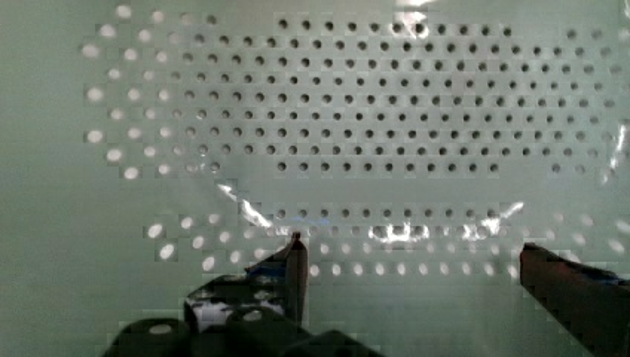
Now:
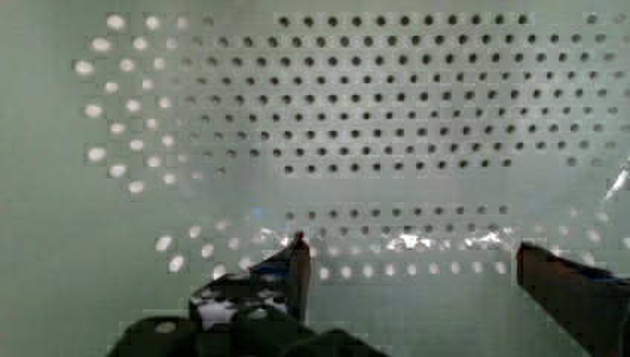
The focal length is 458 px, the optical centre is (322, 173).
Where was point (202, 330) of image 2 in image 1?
on the gripper
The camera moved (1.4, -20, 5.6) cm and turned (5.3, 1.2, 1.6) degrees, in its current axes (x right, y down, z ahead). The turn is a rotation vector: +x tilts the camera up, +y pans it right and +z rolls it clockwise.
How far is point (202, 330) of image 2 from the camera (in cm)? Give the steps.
In image 1: it moves with the camera, so can't triangulate
Depth: about 10.4 cm
